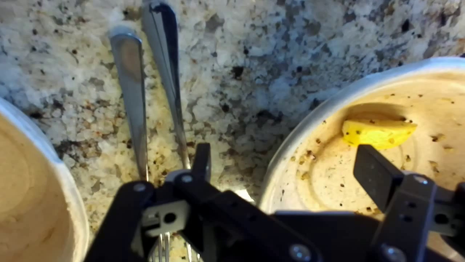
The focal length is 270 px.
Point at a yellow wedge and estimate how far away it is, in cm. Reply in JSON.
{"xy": [379, 132], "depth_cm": 19.4}
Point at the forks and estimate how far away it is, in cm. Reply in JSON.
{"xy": [130, 80], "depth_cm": 18.8}
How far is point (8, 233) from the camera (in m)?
0.212
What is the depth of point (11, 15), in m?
0.167
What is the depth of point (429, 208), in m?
0.089
